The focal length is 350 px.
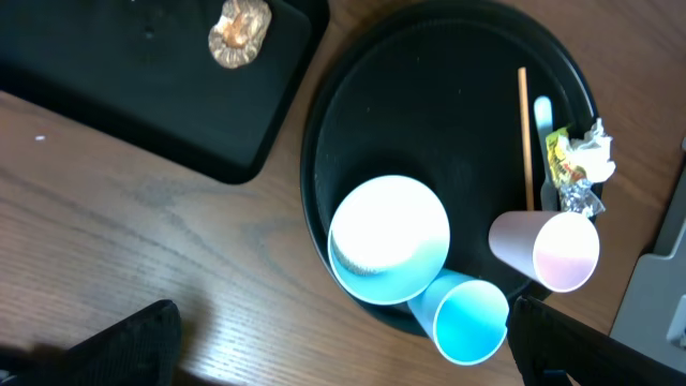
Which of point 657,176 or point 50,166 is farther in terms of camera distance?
point 657,176

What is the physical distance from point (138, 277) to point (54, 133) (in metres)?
0.141

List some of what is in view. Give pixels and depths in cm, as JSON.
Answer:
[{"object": "shallow black bin", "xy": [161, 97], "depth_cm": 30.6}]

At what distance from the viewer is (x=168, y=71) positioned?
1.001 ft

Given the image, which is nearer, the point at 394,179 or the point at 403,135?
the point at 394,179

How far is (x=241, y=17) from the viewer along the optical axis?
295mm

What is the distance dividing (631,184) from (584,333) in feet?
1.661

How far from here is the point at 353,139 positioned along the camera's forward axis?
0.351 m

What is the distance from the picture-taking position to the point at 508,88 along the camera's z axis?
38.9 centimetres

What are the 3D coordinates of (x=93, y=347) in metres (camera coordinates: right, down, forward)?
(-0.048, 0.029, 0.066)

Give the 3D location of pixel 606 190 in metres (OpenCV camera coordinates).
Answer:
(0.335, -0.004, 0.444)

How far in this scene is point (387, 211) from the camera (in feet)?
1.170

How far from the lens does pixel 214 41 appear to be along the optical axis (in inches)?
11.87

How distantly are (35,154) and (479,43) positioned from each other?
0.434m

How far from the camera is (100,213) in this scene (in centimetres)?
30.4

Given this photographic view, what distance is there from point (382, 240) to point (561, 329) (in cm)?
28.7

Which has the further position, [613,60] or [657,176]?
[657,176]

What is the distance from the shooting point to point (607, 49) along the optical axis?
426mm
